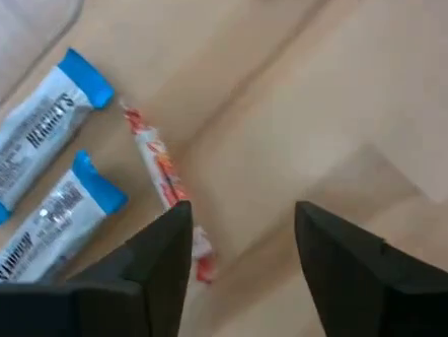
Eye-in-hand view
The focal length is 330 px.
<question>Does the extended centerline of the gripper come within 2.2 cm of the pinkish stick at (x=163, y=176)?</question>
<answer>no</answer>
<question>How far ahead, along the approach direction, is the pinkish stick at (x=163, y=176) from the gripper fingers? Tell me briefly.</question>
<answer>To be level with the pinkish stick at (x=163, y=176), the gripper must still advance 4.7 cm.</answer>
